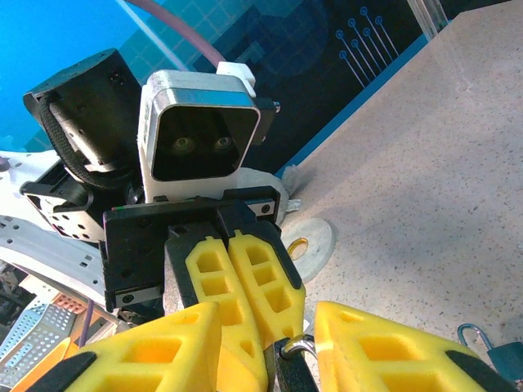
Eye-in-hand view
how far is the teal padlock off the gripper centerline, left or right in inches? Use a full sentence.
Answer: The off-center distance of the teal padlock from the gripper centerline is 6.9 inches to the right.
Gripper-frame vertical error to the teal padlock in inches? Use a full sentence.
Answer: To line the gripper up with the teal padlock in its own frame, it must move 5.3 inches down.
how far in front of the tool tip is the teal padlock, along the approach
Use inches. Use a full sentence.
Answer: The forward offset of the teal padlock from the gripper's fingertips along the gripper's axis is 3.5 inches.
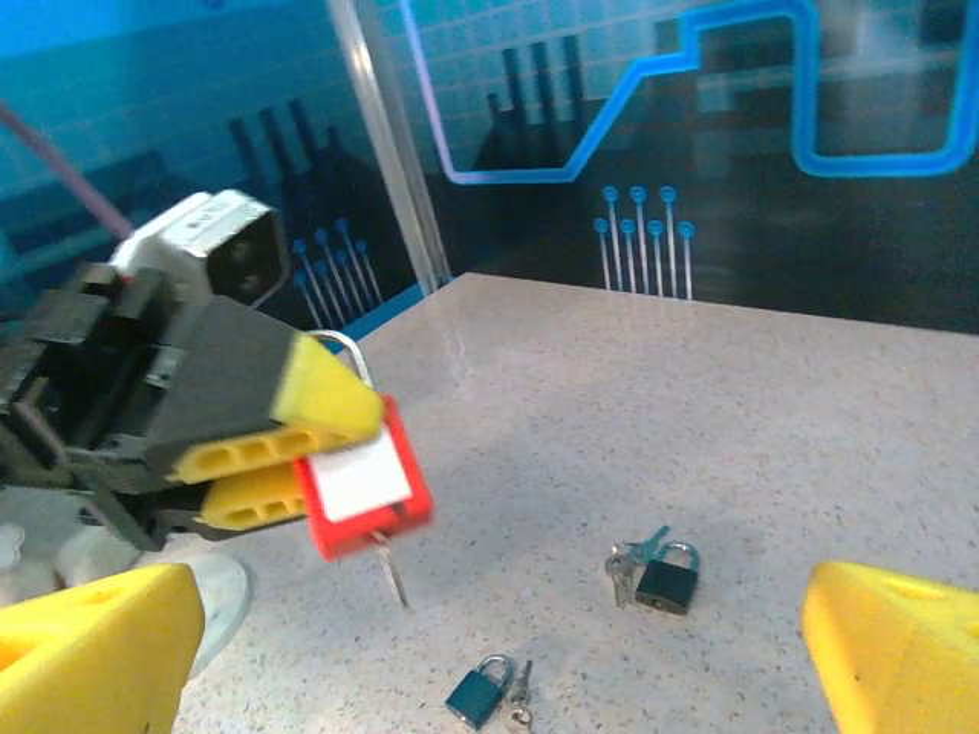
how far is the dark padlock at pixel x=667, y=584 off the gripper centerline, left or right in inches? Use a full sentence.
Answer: The off-center distance of the dark padlock at pixel x=667, y=584 from the gripper centerline is 4.2 inches to the right.
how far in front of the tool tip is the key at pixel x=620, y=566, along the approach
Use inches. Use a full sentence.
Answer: The forward offset of the key at pixel x=620, y=566 from the gripper's fingertips along the gripper's axis is 9.2 inches.
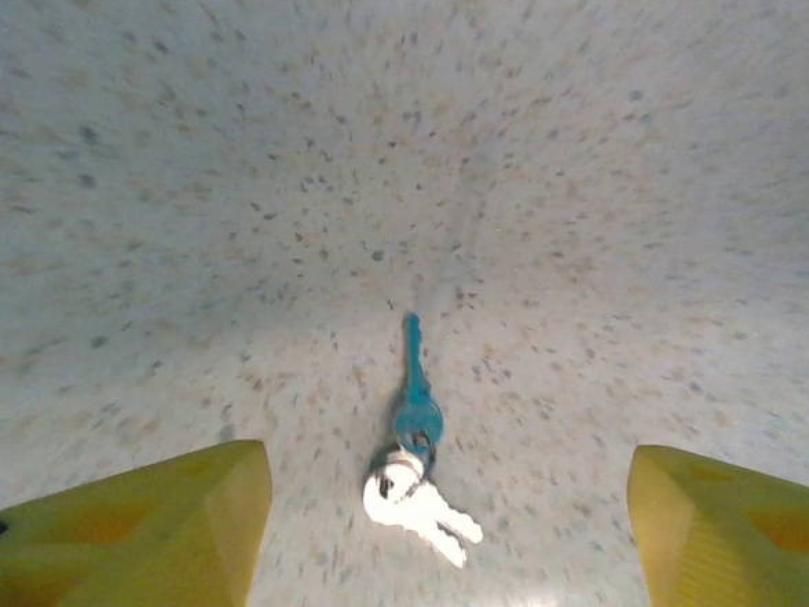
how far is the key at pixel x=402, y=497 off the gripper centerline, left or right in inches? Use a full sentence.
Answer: The off-center distance of the key at pixel x=402, y=497 from the gripper centerline is 0.5 inches to the left.
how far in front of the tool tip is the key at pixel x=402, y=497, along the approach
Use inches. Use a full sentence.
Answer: The forward offset of the key at pixel x=402, y=497 from the gripper's fingertips along the gripper's axis is 1.5 inches.
